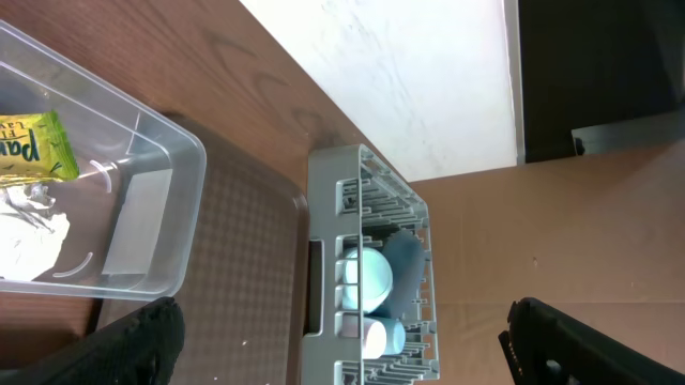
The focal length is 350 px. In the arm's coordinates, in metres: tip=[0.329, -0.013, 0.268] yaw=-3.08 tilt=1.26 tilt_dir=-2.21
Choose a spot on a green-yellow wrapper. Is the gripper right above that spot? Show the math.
Green-yellow wrapper: pixel (31, 144)
Spot straight below the gripper: left of the image
Error right in the image: about 0.000 m
Error up in the image: about 0.106 m
Image right, in the arm's axes = (cos(yaw), sin(yaw)) = (cos(-3.08), sin(-3.08)) = (-0.998, -0.062)
Image up, in the arm's axes = (-sin(yaw), cos(yaw)) = (0.062, -0.998)
Move = error right * image right + error up * image up = 0.000 * (-0.998, -0.062) + 0.106 * (0.062, -0.998) = (0.007, -0.106) m
Goal = tip + move = (0.329, -0.013) + (0.007, -0.106) = (0.336, -0.119) m
Length of the move = sqrt(0.007^2 + (-0.106)^2) = 0.106 m
Lined up (within 0.02 m)? 0.106 >= 0.02, so no
